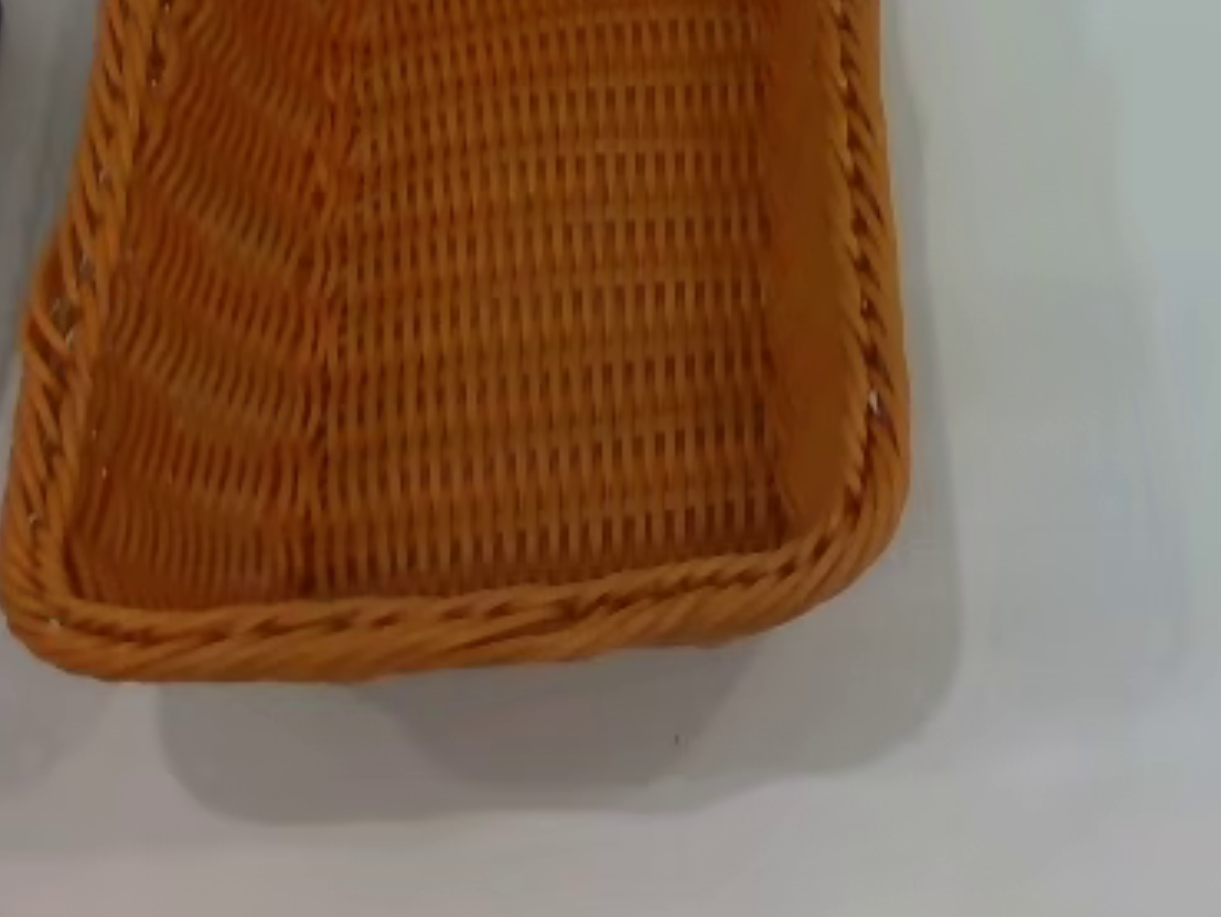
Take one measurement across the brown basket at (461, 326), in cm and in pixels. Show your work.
Real size ~ 19.4 cm
Edge pixels: (73, 170), (884, 155)
Size in pixels = sqrt((884 - 73)**2 + (170 - 155)**2) = 811 px
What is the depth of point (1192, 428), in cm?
51.9
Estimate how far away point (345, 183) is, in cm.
57.2
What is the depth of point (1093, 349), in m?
0.533
